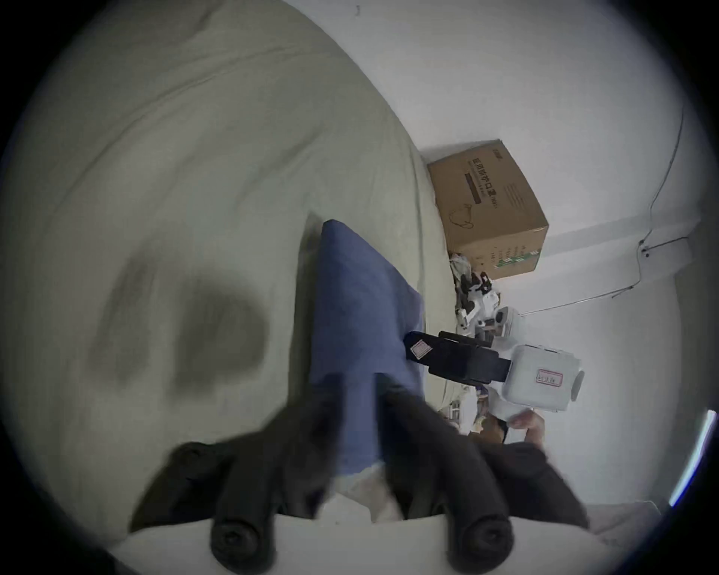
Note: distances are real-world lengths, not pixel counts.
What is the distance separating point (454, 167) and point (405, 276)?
993 mm

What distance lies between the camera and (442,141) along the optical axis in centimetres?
91.9

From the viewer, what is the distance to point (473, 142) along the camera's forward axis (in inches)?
35.22

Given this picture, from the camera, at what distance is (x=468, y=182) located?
2.970ft

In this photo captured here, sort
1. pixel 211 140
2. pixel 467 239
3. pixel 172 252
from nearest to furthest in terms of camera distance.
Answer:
pixel 172 252, pixel 211 140, pixel 467 239

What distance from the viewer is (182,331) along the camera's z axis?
0.084 m

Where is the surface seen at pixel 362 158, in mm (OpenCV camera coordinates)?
(5, -218, 313)

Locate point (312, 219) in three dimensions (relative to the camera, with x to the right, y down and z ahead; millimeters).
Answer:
(-44, -64, 187)

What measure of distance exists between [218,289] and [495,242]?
0.980 meters

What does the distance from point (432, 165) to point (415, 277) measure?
3.311ft

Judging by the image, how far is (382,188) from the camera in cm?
35.6

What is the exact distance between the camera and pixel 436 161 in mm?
1053

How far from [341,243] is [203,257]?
0.122 m

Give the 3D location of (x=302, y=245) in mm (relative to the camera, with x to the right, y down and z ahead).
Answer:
(-48, -36, 172)

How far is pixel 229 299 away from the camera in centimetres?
11.2

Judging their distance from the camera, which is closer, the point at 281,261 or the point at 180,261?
the point at 180,261

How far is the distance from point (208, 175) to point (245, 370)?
12.9 centimetres

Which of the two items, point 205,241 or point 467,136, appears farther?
point 467,136

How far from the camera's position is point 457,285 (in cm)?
88.2

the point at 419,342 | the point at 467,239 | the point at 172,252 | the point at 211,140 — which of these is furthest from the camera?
the point at 467,239

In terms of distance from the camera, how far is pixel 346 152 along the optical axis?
0.271 meters

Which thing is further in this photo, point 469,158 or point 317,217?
point 469,158

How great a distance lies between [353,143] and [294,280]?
27.7 cm
